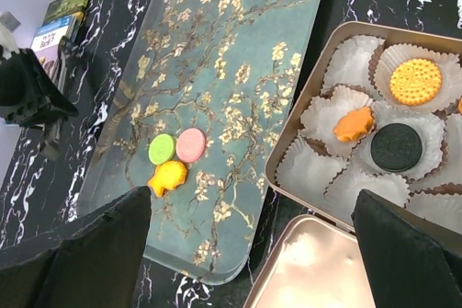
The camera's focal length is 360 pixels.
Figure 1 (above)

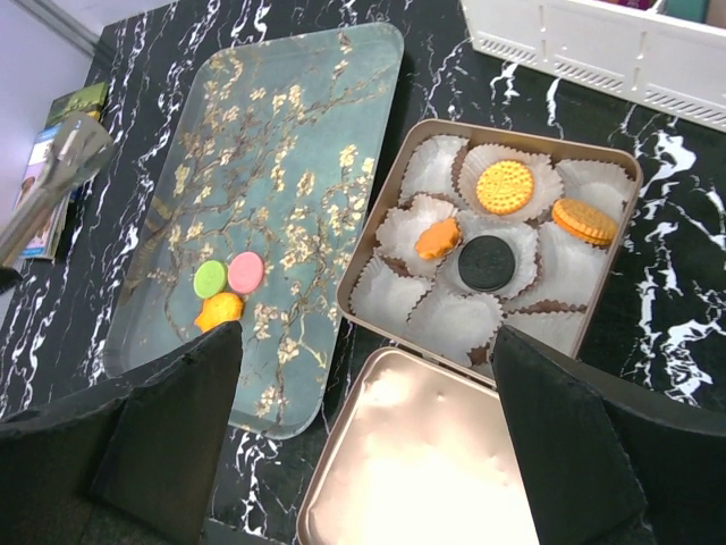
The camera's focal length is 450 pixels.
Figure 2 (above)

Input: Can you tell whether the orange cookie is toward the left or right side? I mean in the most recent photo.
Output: Right
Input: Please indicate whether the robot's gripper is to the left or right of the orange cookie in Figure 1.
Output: Left
